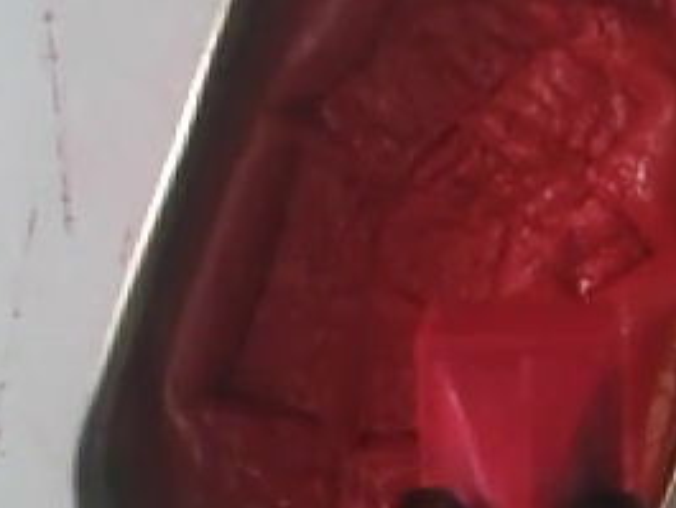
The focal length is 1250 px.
What distance separates the red stamp located at column 516, row 430 from the camera in cm? Answer in a sentence. The estimated depth of the red stamp located at column 516, row 430 from the camera is 11.3 cm.
How far does the open ink tin located at column 462, row 213 lie from the point of view of this shot in cm? Answer in a sentence. The open ink tin located at column 462, row 213 sits 18.3 cm from the camera.
Based on this photo, what's the distance between the open ink tin located at column 462, row 213 and the red stamp located at column 516, row 430 in cm? Answer in a sentence. Between the open ink tin located at column 462, row 213 and the red stamp located at column 516, row 430, the distance is 7.4 cm.
What is the distance between the camera and the surface at column 506, row 394 in cm? Answer in a sentence. The z-distance from the camera to the surface at column 506, row 394 is 11.4 cm.
